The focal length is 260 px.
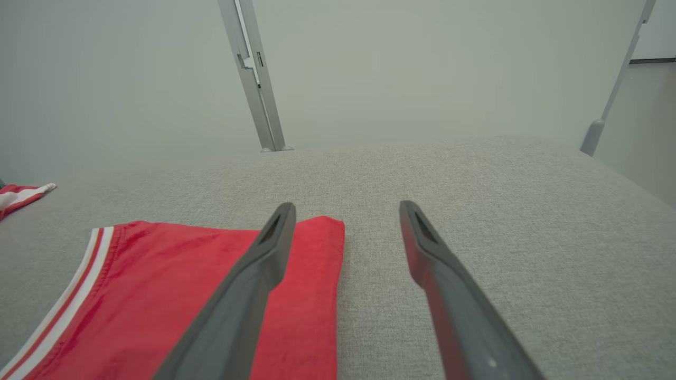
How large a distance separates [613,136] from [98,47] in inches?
59.67

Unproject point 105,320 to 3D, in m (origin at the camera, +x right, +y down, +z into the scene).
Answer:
(-0.159, 0.090, 0.171)

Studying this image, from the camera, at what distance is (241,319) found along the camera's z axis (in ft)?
0.20

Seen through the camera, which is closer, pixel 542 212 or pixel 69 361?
pixel 69 361

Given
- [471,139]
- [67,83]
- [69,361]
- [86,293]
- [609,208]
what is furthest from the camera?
[67,83]

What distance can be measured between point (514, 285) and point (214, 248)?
0.793ft

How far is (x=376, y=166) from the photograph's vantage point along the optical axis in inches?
14.34

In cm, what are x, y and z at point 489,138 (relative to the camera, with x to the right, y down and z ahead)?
(25.6, -8.5, 43.4)

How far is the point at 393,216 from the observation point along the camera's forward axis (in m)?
0.27

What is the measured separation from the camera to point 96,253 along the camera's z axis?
209 millimetres

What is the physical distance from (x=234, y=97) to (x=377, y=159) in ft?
1.73

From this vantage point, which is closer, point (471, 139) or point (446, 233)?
point (446, 233)

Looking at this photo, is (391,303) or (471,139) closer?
(391,303)

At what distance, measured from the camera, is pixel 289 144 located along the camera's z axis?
2.625 ft

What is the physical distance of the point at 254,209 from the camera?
0.984ft

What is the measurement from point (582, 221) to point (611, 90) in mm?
767

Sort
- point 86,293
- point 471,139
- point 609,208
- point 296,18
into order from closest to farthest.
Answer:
point 86,293, point 609,208, point 471,139, point 296,18

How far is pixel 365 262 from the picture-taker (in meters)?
0.22

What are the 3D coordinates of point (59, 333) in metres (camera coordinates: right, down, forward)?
(-0.189, 0.098, 0.164)

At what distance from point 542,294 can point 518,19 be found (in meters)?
0.70

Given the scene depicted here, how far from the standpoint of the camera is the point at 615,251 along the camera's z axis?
211mm

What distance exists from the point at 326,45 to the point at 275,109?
0.22m

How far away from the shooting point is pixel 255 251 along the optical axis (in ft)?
0.27
